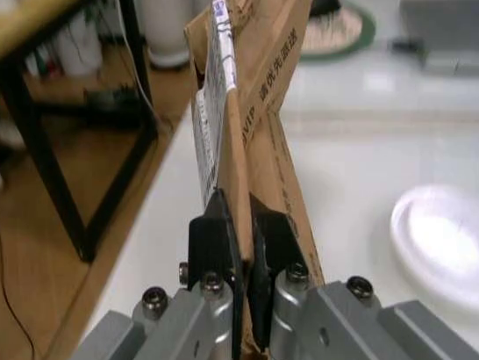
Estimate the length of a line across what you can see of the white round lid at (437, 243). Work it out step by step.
Real span ≈ 9.2 cm
Edges: (437, 185), (437, 297)
Span in pixels = 297 - 185 = 112 px
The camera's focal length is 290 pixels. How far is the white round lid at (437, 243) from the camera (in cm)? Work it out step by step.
Depth = focal length × real span / span in pixels = 290 × 9.2 / 112 = 23.8 cm
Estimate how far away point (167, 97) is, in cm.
200.1
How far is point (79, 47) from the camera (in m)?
2.210
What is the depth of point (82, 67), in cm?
228.8
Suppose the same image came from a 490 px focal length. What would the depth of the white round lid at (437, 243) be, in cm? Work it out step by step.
Depth = focal length × real span / span in pixels = 490 × 9.2 / 112 = 40.2 cm
